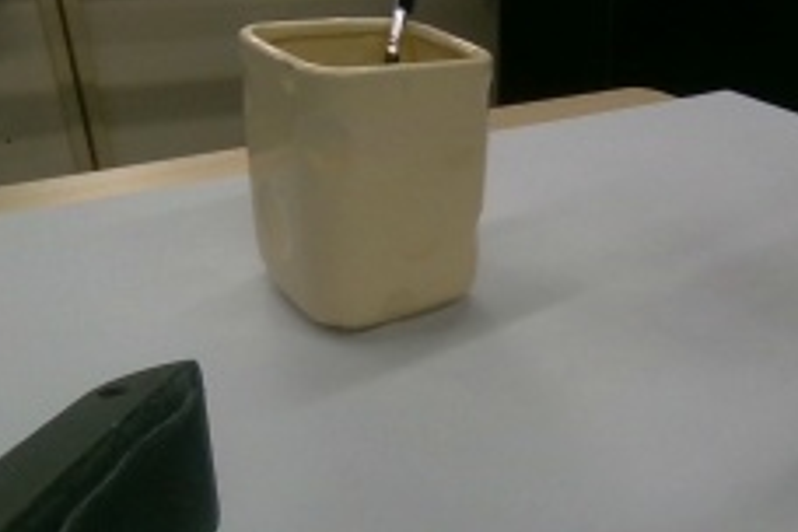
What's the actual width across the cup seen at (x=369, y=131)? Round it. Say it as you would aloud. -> Ten centimetres
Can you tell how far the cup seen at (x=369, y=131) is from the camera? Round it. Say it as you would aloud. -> Twenty-seven centimetres
